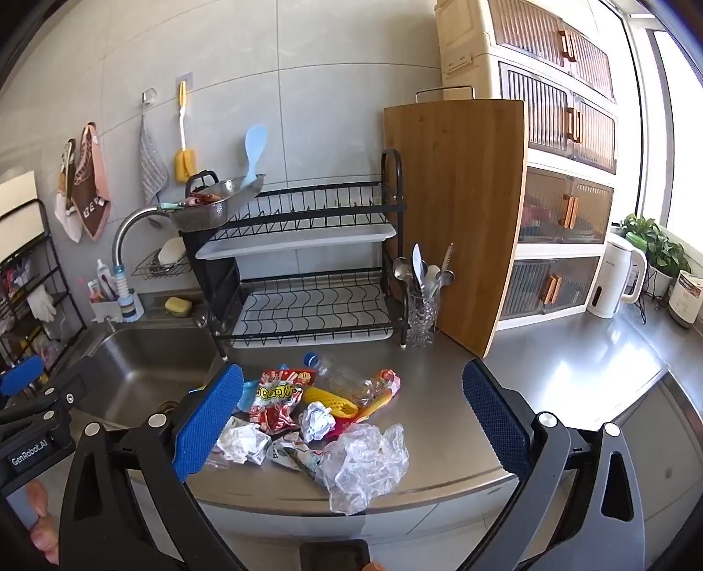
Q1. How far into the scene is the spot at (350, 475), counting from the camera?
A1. 29.3 centimeters

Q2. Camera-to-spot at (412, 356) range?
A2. 54.4 centimeters

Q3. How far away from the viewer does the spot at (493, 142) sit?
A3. 34.1 centimeters

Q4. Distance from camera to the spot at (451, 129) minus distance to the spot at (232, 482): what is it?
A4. 9.1 centimeters

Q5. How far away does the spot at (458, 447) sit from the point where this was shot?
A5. 35.0 centimeters

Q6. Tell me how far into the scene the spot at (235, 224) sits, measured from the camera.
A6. 39.8 centimeters

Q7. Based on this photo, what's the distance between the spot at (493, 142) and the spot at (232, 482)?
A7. 67.0 centimeters

